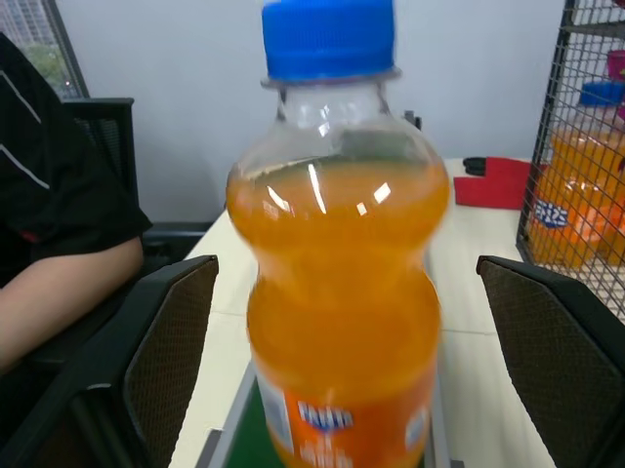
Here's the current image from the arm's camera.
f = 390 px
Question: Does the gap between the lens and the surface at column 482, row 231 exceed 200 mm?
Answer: yes

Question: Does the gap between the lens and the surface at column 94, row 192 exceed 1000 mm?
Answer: no

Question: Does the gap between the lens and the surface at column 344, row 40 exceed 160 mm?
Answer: no

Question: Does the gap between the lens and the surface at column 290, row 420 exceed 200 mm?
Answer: no

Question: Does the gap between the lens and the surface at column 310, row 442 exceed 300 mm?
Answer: no

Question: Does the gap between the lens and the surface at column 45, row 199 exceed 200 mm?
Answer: yes

